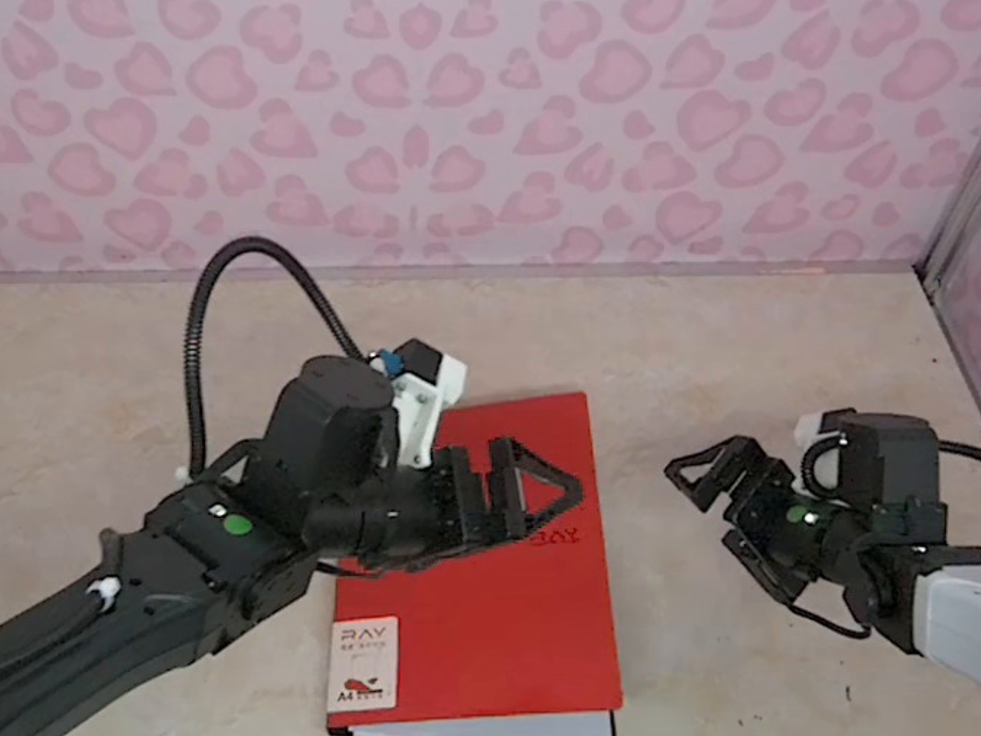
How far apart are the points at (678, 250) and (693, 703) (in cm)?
54.4
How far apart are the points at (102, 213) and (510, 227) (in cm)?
45.4
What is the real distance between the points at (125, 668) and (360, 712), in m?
0.391
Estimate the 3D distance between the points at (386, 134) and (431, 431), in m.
0.508
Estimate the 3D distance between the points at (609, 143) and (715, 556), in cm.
43.6
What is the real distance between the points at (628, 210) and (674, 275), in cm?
9.9
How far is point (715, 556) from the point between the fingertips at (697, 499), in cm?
9.8
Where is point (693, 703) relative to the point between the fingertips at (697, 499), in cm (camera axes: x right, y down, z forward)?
-0.9, 17.0, -1.6
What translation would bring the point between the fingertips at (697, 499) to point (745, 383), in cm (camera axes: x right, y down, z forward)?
11.4, -9.7, 20.6
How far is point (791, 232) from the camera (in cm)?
123.0
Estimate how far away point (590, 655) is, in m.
0.887
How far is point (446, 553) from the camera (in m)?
0.680
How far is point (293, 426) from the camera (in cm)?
60.9
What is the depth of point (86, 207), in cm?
119.8
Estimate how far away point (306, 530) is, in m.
0.620
